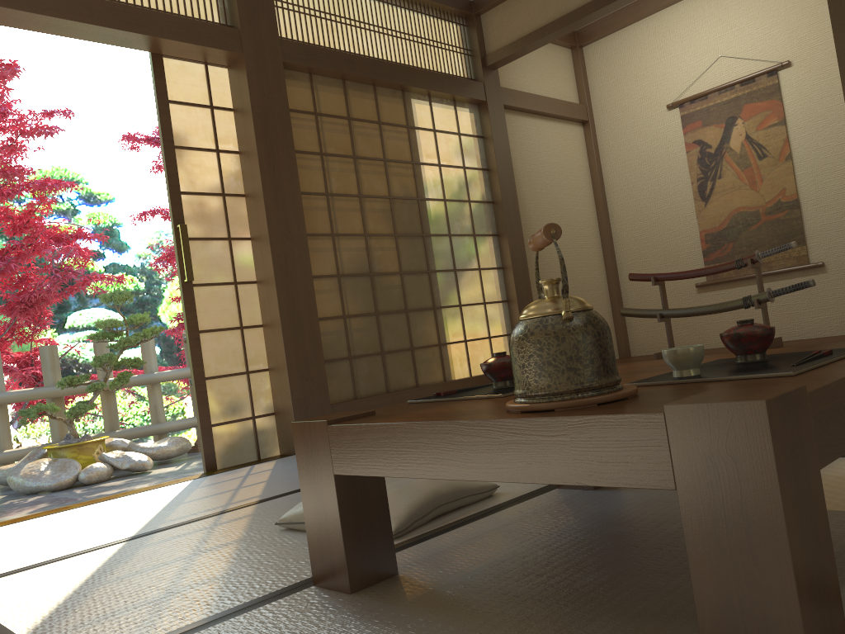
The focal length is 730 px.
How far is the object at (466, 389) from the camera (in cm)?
182.4
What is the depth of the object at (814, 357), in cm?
129.1
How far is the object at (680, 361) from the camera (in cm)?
134.0
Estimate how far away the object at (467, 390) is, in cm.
181.0
